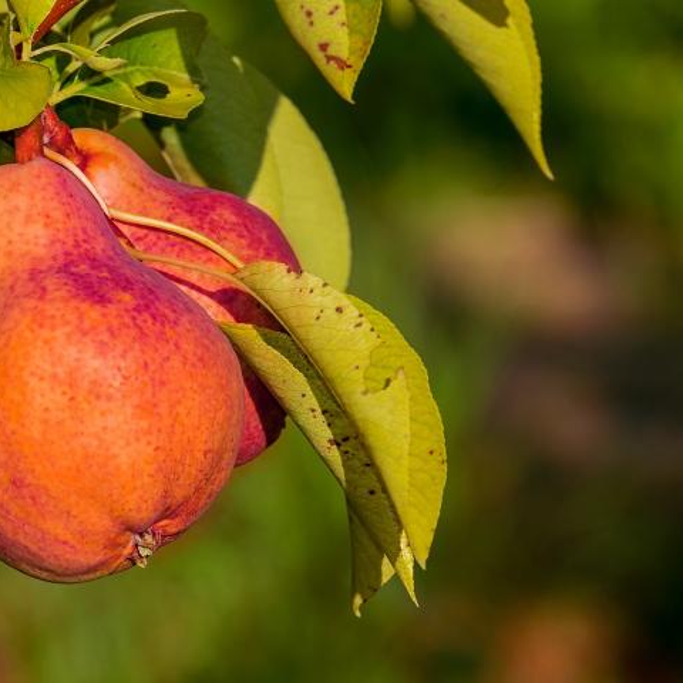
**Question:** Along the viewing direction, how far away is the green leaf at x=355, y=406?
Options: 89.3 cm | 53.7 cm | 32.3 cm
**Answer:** 53.7 cm

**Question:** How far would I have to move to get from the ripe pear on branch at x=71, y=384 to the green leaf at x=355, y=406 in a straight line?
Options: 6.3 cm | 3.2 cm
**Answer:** 6.3 cm

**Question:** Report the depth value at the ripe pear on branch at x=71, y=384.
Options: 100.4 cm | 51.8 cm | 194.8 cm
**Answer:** 51.8 cm

